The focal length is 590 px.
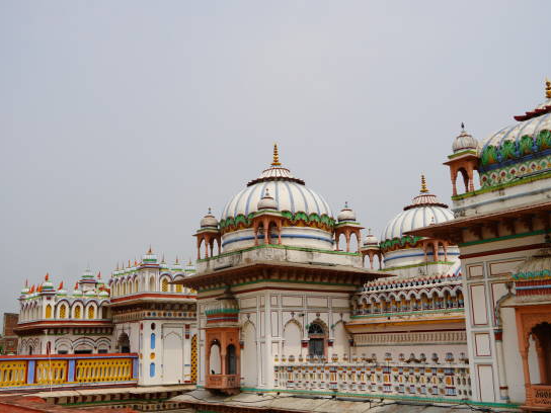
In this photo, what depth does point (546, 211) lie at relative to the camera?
10047 millimetres

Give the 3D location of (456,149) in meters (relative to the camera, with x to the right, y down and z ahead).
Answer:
(3.60, -1.14, 11.77)

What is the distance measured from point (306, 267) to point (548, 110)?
23.7 feet

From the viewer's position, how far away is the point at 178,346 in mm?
23634

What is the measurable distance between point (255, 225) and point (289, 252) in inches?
48.4

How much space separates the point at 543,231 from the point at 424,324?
5761 mm

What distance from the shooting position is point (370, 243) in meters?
23.8

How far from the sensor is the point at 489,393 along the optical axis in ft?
34.6

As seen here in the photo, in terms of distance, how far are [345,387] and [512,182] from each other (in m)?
5.93

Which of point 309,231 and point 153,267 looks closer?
point 309,231

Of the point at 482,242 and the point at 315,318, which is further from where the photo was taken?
the point at 315,318

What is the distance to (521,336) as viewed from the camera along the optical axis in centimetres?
969

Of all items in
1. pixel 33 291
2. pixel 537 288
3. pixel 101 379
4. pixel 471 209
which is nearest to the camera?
pixel 537 288

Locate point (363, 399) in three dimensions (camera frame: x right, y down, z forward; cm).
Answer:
(191, 420, 1286)

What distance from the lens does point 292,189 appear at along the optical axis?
1859 cm

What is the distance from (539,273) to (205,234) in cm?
1152

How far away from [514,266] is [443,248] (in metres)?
11.1

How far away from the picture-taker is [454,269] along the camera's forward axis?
20042mm

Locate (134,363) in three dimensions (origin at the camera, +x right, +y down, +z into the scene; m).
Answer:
(-5.29, 5.90, 22.12)

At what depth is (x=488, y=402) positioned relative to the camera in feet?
34.6

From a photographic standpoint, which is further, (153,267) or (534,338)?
(153,267)

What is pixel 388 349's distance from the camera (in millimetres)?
16224

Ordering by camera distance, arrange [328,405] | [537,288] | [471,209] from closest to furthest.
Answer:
1. [537,288]
2. [471,209]
3. [328,405]
